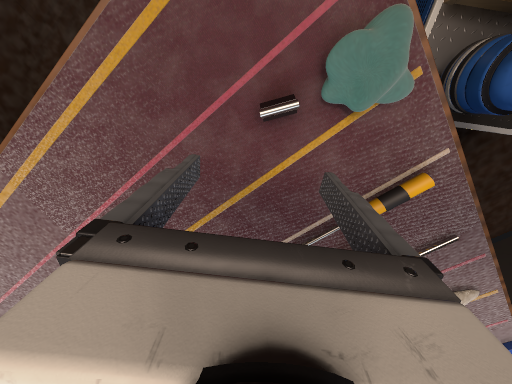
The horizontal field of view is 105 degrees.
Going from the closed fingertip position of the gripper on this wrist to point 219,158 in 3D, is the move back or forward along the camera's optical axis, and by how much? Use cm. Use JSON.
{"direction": "forward", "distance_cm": 12.5}

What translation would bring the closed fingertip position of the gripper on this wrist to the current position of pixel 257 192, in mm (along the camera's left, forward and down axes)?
(3, 152, 20)

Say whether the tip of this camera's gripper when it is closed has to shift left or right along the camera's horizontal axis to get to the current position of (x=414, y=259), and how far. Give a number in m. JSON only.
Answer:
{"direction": "right", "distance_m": 0.059}

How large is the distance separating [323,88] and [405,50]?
4.22 inches

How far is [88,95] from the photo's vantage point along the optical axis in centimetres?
29.2

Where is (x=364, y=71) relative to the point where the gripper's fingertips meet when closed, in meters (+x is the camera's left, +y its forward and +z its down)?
(-0.137, 0.050, -0.139)

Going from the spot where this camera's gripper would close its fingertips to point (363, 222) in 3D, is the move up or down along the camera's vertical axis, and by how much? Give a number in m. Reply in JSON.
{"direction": "down", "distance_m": 0.038}

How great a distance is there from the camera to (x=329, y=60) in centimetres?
25.1

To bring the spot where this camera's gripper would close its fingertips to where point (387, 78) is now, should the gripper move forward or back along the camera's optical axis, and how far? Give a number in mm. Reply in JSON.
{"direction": "forward", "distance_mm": 54}

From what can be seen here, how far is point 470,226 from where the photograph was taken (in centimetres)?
38.3

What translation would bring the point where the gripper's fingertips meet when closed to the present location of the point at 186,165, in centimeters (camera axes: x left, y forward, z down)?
(6.6, -3.7, -0.4)

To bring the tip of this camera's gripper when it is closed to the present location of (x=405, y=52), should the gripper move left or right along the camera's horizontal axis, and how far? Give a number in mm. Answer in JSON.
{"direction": "right", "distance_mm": 187}

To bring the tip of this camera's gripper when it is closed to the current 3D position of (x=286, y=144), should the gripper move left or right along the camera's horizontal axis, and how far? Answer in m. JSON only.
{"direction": "right", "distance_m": 0.044}

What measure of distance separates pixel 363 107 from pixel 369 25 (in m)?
0.095

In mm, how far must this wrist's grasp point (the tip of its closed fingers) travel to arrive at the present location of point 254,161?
131

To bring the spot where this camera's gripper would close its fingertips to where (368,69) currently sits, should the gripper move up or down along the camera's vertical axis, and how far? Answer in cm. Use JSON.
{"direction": "up", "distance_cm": 14.2}

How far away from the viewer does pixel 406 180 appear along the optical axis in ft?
1.126

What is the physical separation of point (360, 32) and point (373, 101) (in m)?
0.085

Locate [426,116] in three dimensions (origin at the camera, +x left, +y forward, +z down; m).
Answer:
(-0.258, 0.297, -0.114)

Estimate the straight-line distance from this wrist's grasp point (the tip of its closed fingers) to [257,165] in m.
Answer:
0.132
